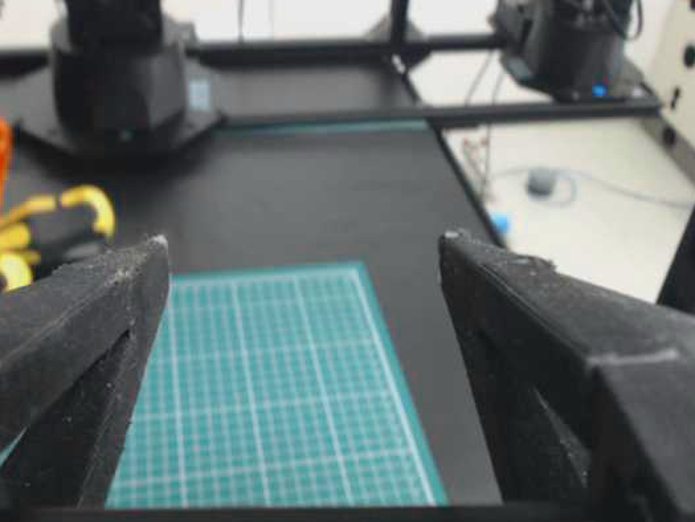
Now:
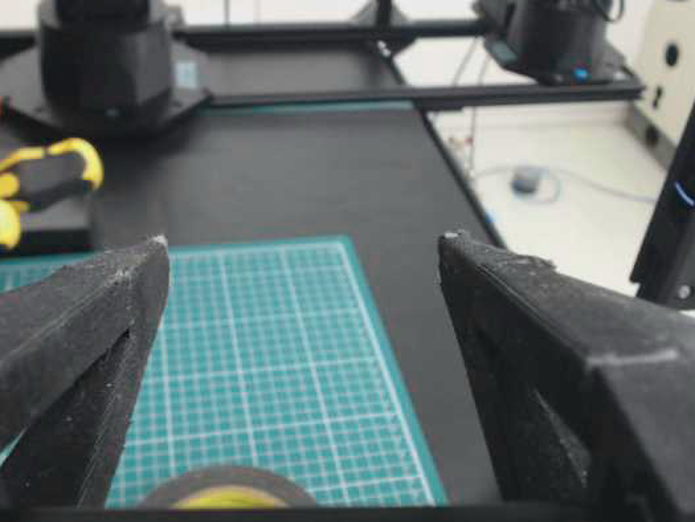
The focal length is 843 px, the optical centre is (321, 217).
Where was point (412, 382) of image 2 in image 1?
[425, 417]
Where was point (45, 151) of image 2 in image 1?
[56, 201]
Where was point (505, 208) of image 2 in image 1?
[519, 210]
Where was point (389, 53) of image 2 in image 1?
[404, 68]
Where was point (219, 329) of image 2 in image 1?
[231, 361]
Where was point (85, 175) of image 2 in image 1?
[96, 225]
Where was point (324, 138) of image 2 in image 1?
[338, 159]
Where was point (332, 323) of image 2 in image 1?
[346, 355]
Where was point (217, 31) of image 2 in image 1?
[231, 47]
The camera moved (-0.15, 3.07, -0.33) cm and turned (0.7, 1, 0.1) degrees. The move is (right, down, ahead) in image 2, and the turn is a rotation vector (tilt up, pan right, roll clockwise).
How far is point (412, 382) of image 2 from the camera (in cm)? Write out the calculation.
Match in image 1: (425, 417)
Lens distortion: small
Without the rotation = (425, 417) rotated by (-0.7, -1, -0.1) degrees = (411, 427)
Parallax in y = 427 − 382 = 45 px
Pixels from centre = 427 − 217 = 210 px
Depth = (focal length × move down − pixels from centre × move ahead) ÷ parallax = (843 × 3.07 − 210 × (-0.33)) ÷ 45 = (2588.01 − (-69.3)) ÷ 45 = 2657.31 ÷ 45 = 59.1 cm
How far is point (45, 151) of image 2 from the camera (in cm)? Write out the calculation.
Match in image 1: (56, 201)
Lens distortion: small
Without the rotation = (56, 201) rotated by (-0.7, -1, -0.1) degrees = (40, 212)
Parallax in y = 212 − 151 = 61 px
Pixels from centre = 212 − 217 = -5 px
Depth = (focal length × move down − pixels from centre × move ahead) ÷ parallax = (843 × 3.07 − (-5) × (-0.33)) ÷ 61 = (2588.01 − 1.65) ÷ 61 = 2586.36 ÷ 61 = 42.4 cm
